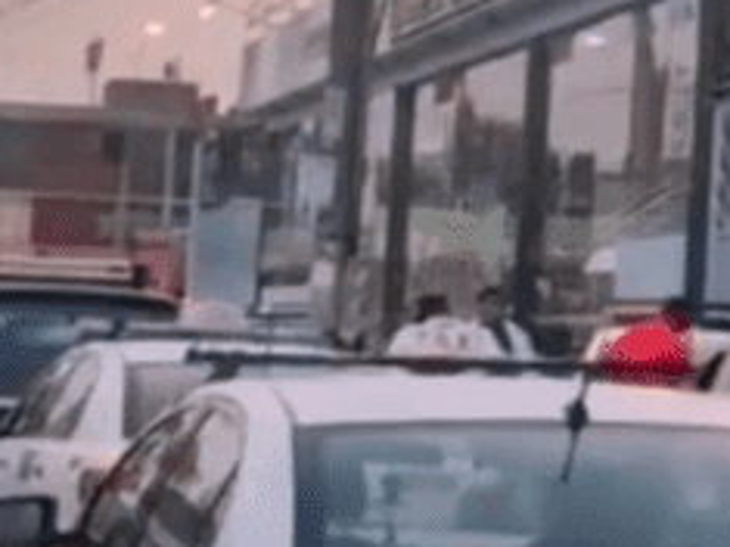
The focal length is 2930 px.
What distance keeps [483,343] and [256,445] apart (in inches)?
466

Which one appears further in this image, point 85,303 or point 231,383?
point 85,303

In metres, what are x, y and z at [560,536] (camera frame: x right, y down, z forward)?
(0.39, 0.52, 5.77)

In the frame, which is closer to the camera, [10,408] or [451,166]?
[10,408]

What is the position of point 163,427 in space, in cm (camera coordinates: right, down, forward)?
(-50, 38, 725)

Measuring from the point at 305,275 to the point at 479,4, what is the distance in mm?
16190

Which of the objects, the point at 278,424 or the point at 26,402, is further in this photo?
the point at 26,402

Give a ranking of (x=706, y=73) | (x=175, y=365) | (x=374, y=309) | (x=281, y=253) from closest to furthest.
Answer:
1. (x=175, y=365)
2. (x=706, y=73)
3. (x=374, y=309)
4. (x=281, y=253)

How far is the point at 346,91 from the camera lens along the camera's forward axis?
2489 cm

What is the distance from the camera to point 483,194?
49.7m

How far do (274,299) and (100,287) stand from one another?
2708 cm

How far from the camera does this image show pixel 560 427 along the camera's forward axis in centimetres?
610

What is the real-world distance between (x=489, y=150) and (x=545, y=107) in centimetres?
476

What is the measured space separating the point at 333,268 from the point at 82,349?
512 inches

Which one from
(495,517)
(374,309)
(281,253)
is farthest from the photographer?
(281,253)

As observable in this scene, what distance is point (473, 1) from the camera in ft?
144

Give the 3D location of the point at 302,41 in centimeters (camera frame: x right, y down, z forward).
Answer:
(-124, -461, 5839)

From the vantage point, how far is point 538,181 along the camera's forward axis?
45.7 meters

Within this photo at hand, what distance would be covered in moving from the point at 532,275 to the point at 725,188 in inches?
363

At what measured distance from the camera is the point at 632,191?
41.2 metres

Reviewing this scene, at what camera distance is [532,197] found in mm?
45986

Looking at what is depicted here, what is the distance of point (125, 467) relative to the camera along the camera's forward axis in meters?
7.39

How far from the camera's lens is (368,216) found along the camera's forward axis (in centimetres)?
5818
